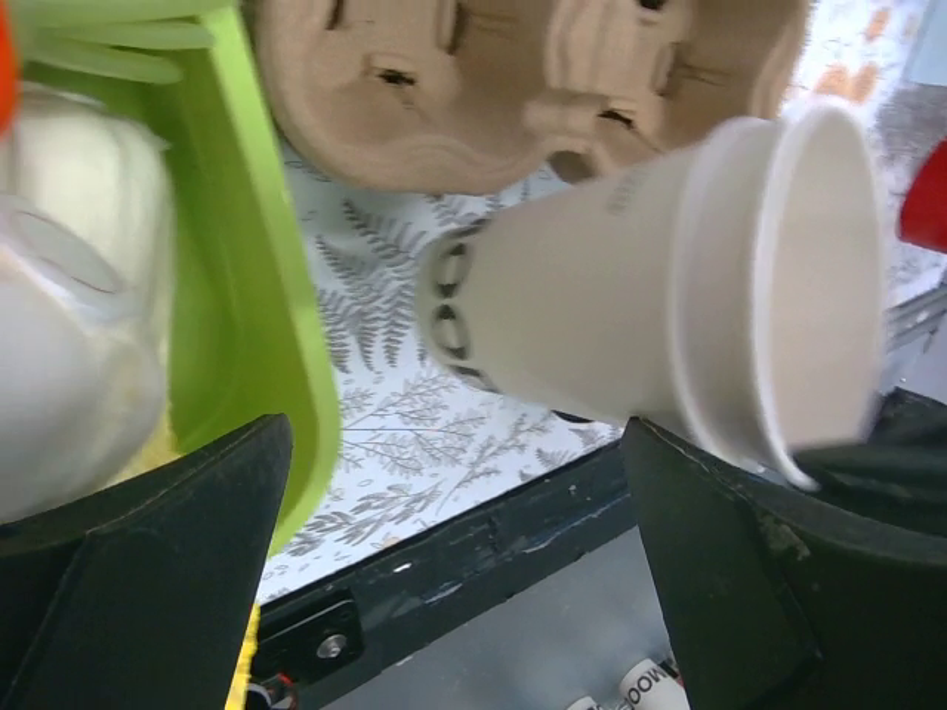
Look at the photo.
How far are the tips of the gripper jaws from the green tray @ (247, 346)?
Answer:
0.120m
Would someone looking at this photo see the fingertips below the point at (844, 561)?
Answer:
no
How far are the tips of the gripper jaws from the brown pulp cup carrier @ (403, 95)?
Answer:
0.125m
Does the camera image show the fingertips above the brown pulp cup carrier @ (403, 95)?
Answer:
no
